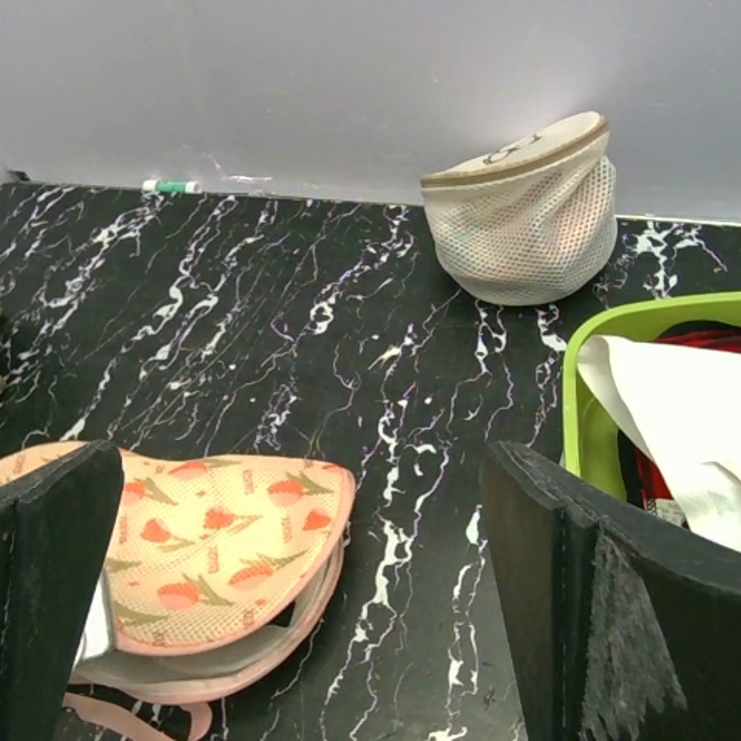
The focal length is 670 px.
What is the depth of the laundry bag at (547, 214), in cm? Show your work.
Physical size ≈ 15.4 cm
Edges: (438, 259), (613, 188)
Apparent size = sqrt((613 - 438)^2 + (259 - 188)^2) = 189 px
Depth = focal length * physical size / apparent size = 670 * 15.4 / 189 = 54.6 cm
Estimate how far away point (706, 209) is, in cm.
63.5
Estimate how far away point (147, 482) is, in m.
0.488
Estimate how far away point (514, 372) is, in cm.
55.7
